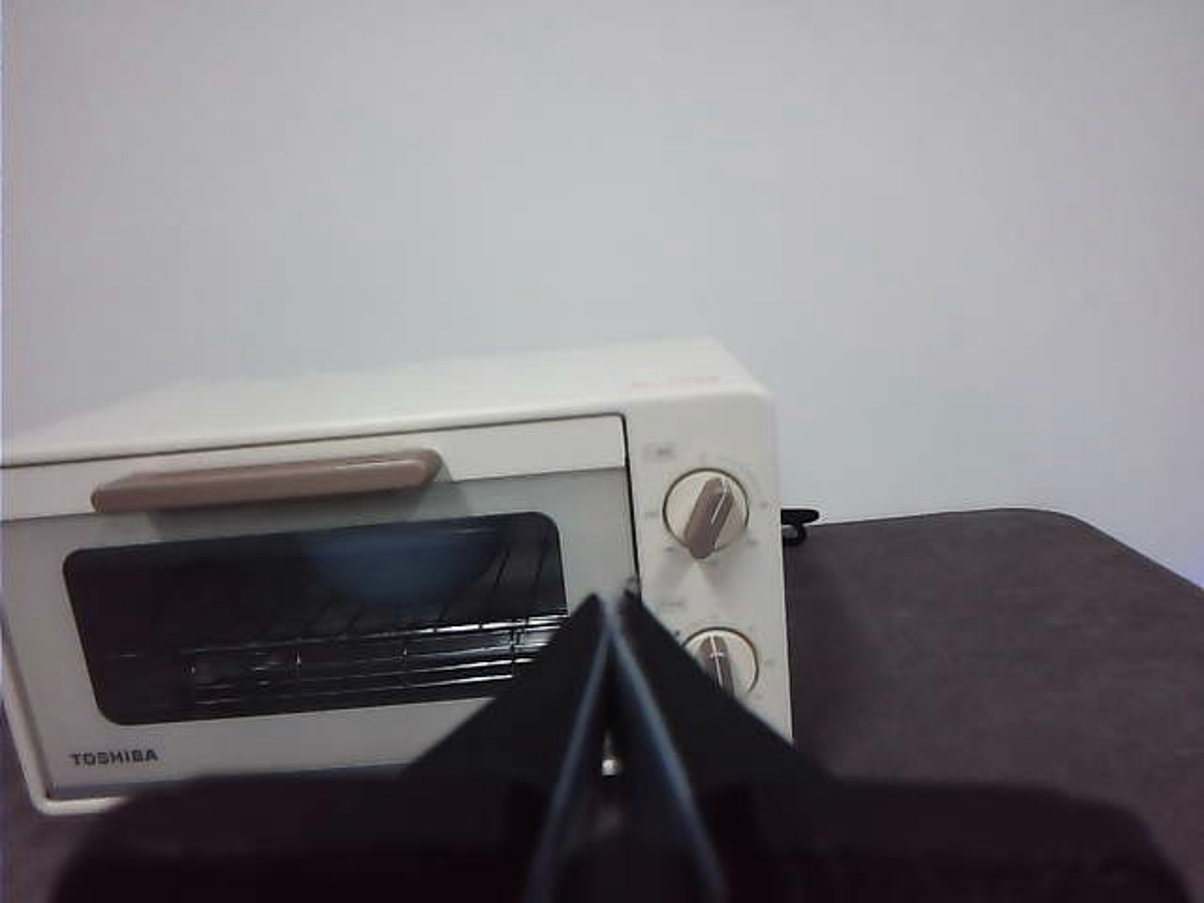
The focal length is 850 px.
Express the location of the knob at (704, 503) relative to the camera as a 3D vector in cm, with the axes being x right, y up, z backward.
=> (3.7, -2.3, -35.8)
Measured from the camera, what are the coordinates of the handle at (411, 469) along x right, y up, z backward? Please use cm.
=> (-8.3, -0.8, -34.1)
